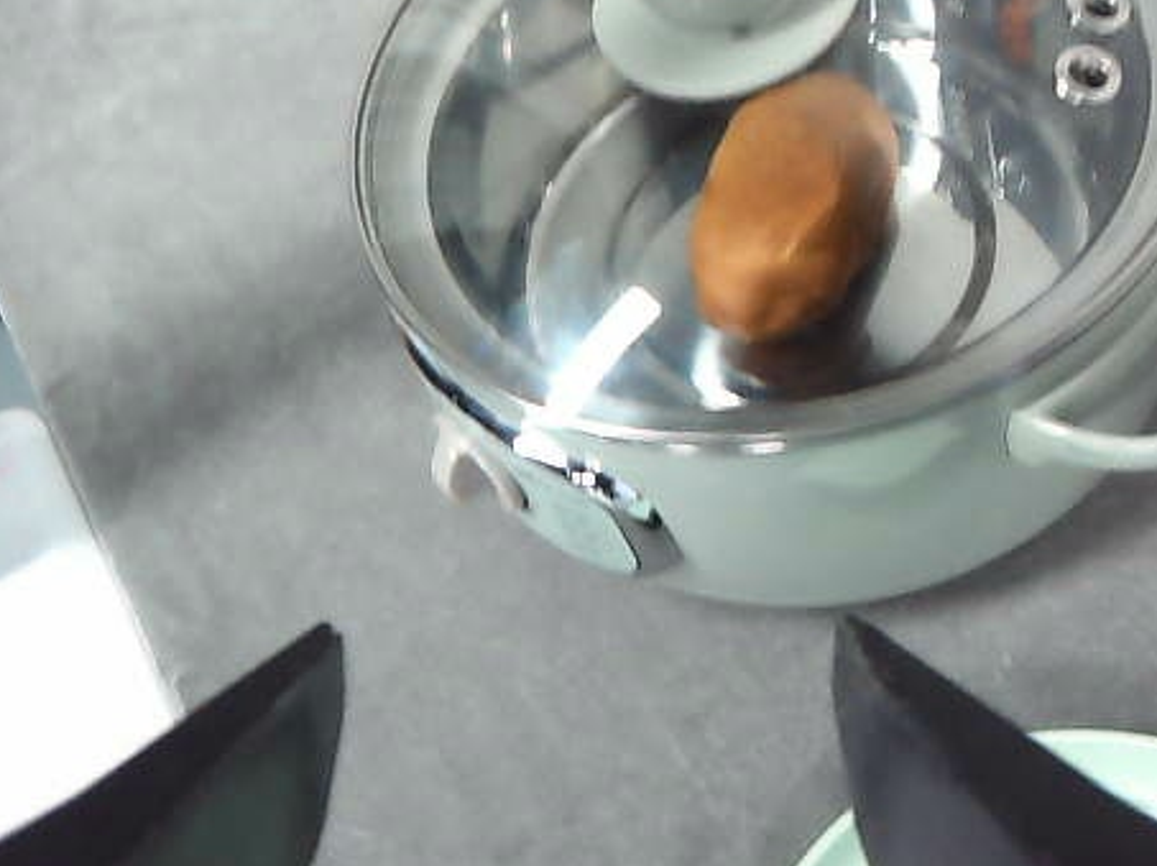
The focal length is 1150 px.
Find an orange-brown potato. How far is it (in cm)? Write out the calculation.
Position in the image: (793, 208)
Opposite edges: (735, 340), (855, 81)
Apparent span = sqrt((855 - 735)^2 + (340 - 81)^2) = 285 px
Physical span: about 9.2 cm
Depth = focal length * physical span / apparent span = 1150 * 9.2 / 285 = 37.1 cm
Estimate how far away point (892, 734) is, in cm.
10.4
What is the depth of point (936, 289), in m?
0.39
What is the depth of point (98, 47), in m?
0.64
